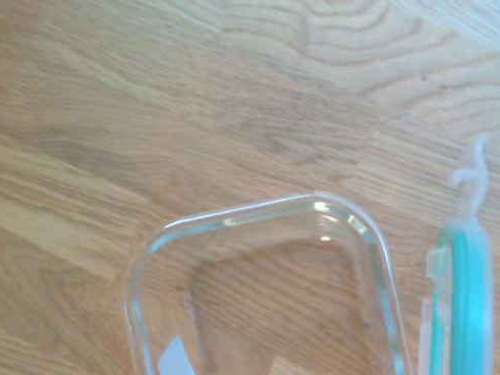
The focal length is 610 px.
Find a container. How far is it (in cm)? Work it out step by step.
Position in the image: (264, 316)
Edges: (137, 367), (399, 314)
Apparent span = √((399 − 137)² + (367 − 314)²) = 267 px
Real span ≈ 15.0 cm
Depth = focal length × real span ÷ apparent span = 610 × 15.0 ÷ 267 = 34.3 cm
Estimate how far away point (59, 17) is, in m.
0.350
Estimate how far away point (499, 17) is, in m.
0.339
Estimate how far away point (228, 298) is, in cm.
34.3
